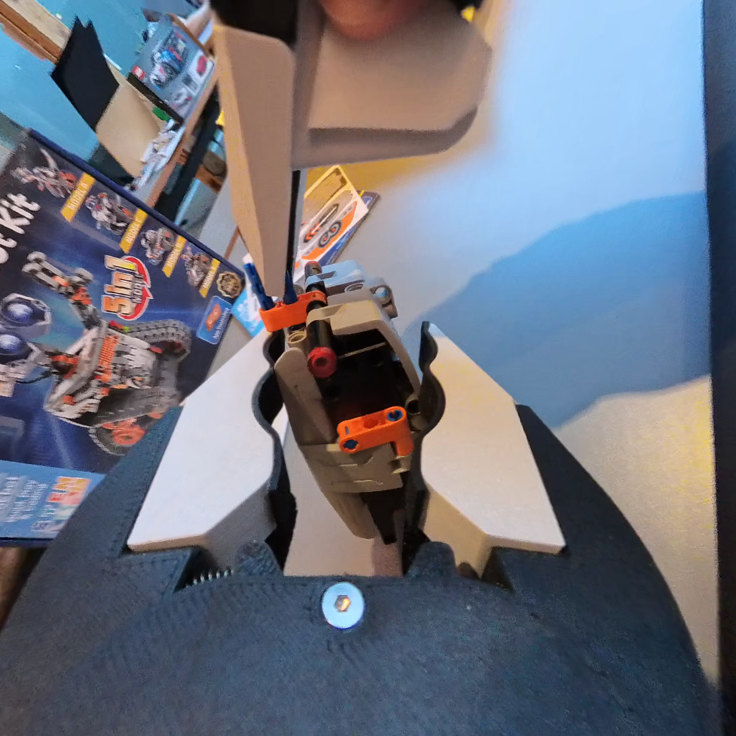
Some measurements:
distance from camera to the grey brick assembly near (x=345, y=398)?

116 millimetres

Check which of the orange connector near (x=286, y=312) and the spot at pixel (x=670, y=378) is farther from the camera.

the spot at pixel (x=670, y=378)

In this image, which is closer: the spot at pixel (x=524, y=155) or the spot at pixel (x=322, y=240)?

the spot at pixel (x=524, y=155)

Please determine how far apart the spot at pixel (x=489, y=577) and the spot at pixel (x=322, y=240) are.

342 millimetres

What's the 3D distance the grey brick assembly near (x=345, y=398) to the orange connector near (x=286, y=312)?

35 millimetres

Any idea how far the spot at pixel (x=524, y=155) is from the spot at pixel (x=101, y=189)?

359 millimetres

